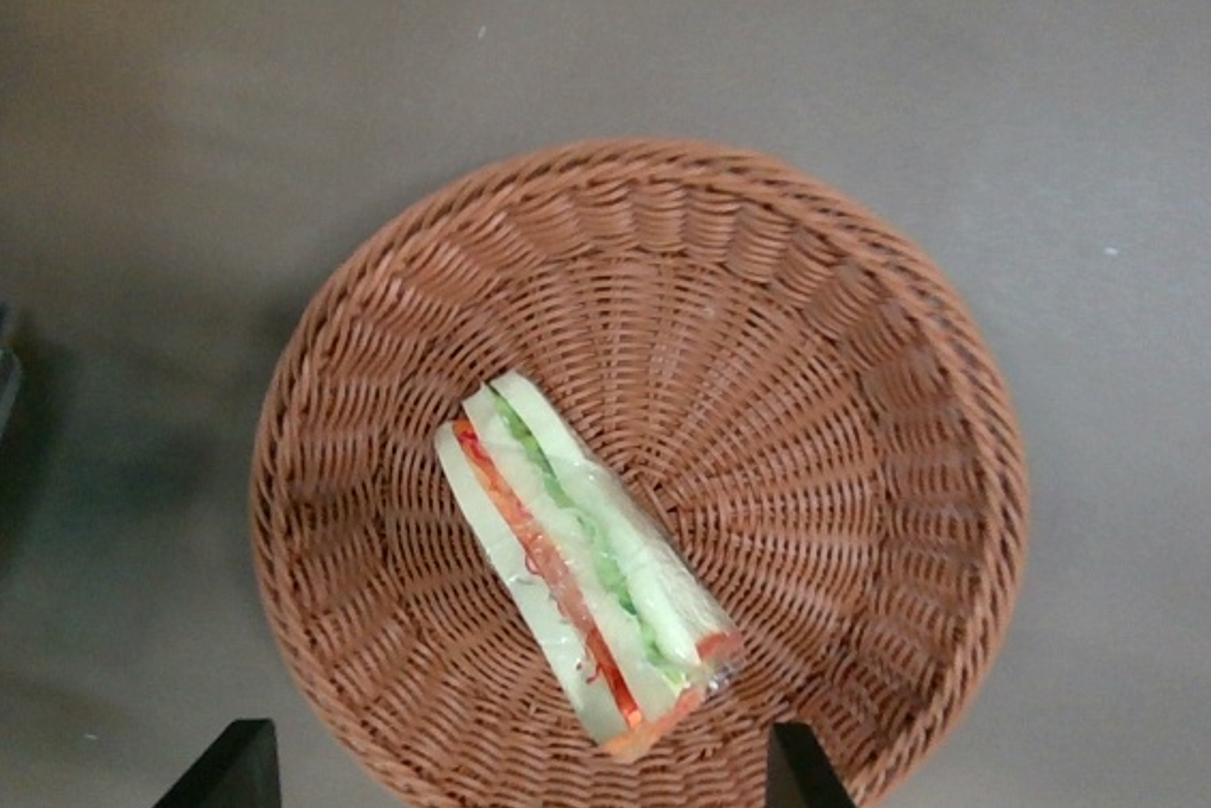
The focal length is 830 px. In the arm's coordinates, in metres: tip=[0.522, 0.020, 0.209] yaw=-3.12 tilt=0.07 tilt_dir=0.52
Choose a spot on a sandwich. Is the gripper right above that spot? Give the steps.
Sandwich: at (639, 644)
Going straight down, the gripper lands at: (575, 552)
Offset right in the image ≈ 0.022 m
Offset up in the image ≈ -0.021 m
Image right, in the arm's axes = (cos(yaw), sin(yaw)) = (cos(-3.12), sin(-3.12)) = (-1.000, -0.022)
Image up, in the arm's axes = (-sin(yaw), cos(yaw)) = (0.022, -1.000)
Move = offset right * image right + offset up * image up = 0.022 * (-1.000, -0.022) + (-0.021) * (0.022, -1.000) = (-0.022, 0.021) m
New position = tip + move = (0.522, 0.020) + (-0.022, 0.021) = (0.500, 0.041) m
Length of the move = sqrt((-0.022)^2 + 0.021^2) = 0.030 m
Lined up (within 0.02 m)? 0.030 >= 0.02, so no
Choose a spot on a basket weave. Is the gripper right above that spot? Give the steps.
Basket weave: at (753, 350)
Going straight down, the gripper lands at: (575, 552)
Offset right in the image ≈ 0.067 m
Offset up in the image ≈ 0.062 m
Image right, in the arm's axes = (cos(yaw), sin(yaw)) = (cos(-3.12), sin(-3.12)) = (-1.000, -0.022)
Image up, in the arm's axes = (-sin(yaw), cos(yaw)) = (0.022, -1.000)
Move = offset right * image right + offset up * image up = 0.067 * (-1.000, -0.022) + 0.062 * (0.022, -1.000) = (-0.066, -0.063) m
New position = tip + move = (0.522, 0.020) + (-0.066, -0.063) = (0.456, -0.043) m
Length of the move = sqrt((-0.066)^2 + (-0.063)^2) = 0.091 m
Lined up (within 0.02 m)? 0.091 >= 0.02, so no
